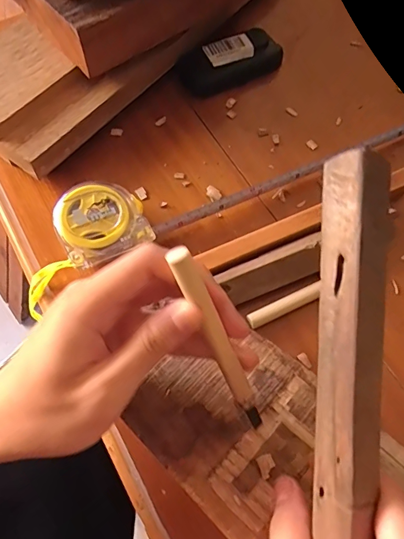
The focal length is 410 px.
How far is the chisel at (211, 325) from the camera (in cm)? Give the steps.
Edges: (175, 247), (259, 425)
Physical span ≈ 10.4 cm
Apparent span = √((259 − 175)² + (425 − 247)²) = 197 px
Depth = focal length × physical span ÷ apparent span = 410 × 10.4 ÷ 197 = 21.6 cm
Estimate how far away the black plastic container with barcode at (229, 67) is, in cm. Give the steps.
Edges: (180, 81), (280, 45)
Physical span ≈ 10.9 cm
Apparent span = √((280 − 180)² + (81 − 45)²) = 106 px
Depth = focal length × physical span ÷ apparent span = 410 × 10.9 ÷ 106 = 42.2 cm
